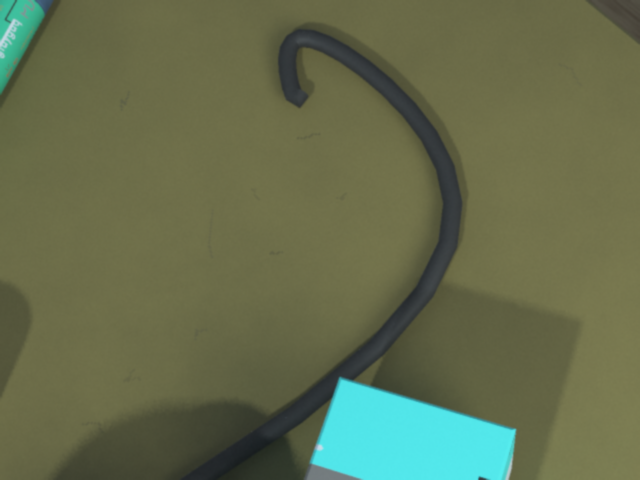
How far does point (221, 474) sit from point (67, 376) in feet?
0.195

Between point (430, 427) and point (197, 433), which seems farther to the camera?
point (197, 433)

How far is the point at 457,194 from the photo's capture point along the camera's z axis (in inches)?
16.84

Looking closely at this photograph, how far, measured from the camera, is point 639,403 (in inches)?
15.76

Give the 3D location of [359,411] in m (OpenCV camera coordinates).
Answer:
(0.010, 0.045, 0.361)

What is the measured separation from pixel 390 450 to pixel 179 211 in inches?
4.86

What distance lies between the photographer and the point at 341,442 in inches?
14.10

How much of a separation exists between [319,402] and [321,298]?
0.035 meters

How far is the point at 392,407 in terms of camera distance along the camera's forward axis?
361 millimetres

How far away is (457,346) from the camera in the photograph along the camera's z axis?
1.355 ft

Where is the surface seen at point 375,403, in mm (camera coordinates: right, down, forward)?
(15, 43, 362)

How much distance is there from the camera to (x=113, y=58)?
1.534ft

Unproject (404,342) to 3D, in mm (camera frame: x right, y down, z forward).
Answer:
(26, 31, 415)

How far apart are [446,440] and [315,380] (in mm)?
67

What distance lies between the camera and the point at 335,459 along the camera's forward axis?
357 mm

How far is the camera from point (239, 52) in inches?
18.26

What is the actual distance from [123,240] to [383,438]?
124 mm

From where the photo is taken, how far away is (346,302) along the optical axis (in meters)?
0.422

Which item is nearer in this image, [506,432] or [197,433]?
[506,432]

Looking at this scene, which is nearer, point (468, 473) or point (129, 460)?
point (468, 473)
